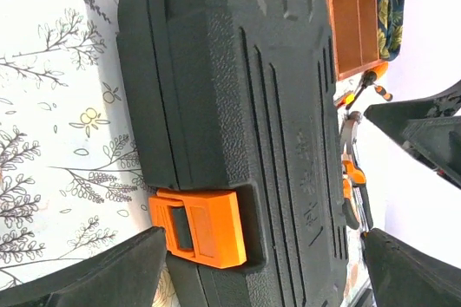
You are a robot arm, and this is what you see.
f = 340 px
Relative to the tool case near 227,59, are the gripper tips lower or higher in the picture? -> Lower.
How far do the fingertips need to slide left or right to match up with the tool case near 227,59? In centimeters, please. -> 1.4 cm left.
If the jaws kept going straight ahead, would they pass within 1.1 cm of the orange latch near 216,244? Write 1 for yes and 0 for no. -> 0
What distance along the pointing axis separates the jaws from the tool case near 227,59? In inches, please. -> 1.8 in.
